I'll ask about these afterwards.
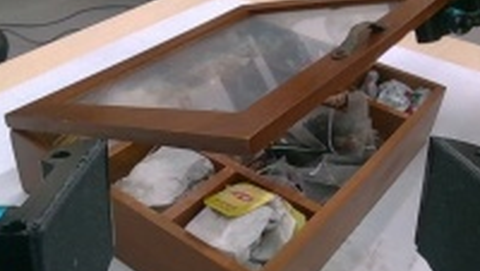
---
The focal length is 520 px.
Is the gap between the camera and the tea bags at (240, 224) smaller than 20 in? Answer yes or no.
yes

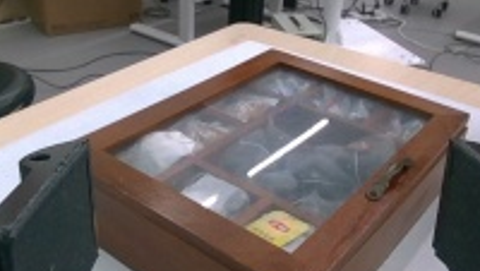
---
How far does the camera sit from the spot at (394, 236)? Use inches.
13.8

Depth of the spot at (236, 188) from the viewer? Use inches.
13.0

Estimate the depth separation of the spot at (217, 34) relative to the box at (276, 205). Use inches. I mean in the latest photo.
17.4

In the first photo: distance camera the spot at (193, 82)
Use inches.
12.3

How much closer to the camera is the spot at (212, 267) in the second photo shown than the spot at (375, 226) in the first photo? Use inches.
3.0

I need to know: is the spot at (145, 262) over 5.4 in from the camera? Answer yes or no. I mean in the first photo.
yes

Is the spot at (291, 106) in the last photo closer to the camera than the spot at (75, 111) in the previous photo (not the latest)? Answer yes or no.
no

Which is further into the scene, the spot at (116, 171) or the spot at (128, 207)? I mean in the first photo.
spot at (116, 171)

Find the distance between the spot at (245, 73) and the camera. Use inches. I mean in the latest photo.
18.6

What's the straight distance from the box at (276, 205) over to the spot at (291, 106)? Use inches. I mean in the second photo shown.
5.4

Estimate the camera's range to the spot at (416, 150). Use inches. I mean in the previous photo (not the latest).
16.4

